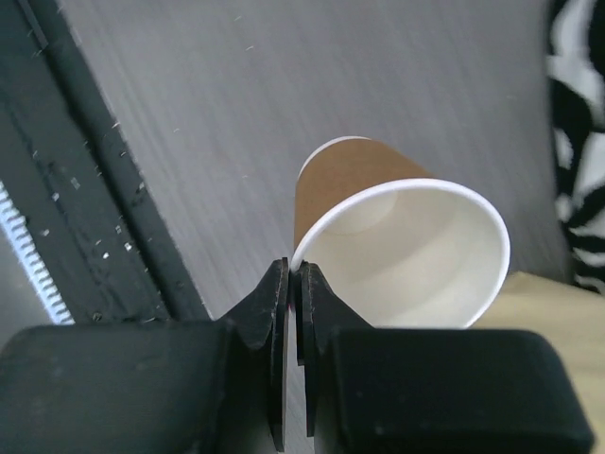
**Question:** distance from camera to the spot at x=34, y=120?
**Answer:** 411 millimeters

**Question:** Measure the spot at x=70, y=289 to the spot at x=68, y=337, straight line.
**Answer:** 472 millimeters

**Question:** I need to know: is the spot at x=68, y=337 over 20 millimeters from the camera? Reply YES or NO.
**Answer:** YES

